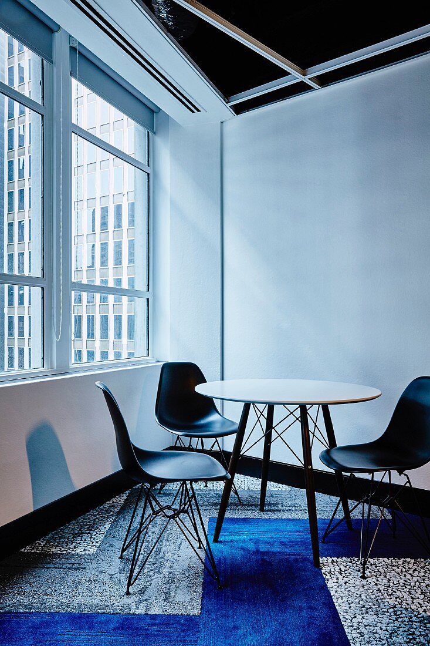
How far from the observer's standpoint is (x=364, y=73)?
3168 millimetres

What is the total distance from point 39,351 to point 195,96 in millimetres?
2342

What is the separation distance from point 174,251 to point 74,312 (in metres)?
1.22

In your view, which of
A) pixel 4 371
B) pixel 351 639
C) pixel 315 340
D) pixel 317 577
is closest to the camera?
pixel 351 639

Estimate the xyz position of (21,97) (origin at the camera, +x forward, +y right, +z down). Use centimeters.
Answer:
(277, -125, -146)

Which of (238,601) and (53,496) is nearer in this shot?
(238,601)

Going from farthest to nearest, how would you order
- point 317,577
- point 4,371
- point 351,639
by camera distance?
point 4,371, point 317,577, point 351,639

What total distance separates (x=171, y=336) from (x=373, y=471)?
2.32 meters

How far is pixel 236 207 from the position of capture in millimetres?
3830

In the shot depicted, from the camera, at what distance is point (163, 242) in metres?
4.17

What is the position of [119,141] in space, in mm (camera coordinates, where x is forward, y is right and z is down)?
(3826, -852, -1627)

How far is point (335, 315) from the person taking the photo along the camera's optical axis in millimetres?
3307

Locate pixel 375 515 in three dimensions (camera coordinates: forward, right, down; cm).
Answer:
(299, 113, 135)

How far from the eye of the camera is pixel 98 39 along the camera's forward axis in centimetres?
286

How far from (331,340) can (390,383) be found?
531 millimetres

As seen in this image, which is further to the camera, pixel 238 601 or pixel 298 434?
pixel 298 434

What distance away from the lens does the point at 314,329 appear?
134 inches

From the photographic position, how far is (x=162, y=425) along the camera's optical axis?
10.6 ft

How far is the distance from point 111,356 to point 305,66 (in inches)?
108

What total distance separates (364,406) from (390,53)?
2.50m

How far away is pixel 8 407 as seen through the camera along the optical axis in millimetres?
2479

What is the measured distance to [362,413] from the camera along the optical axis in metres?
3.20

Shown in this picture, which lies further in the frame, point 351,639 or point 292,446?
point 292,446
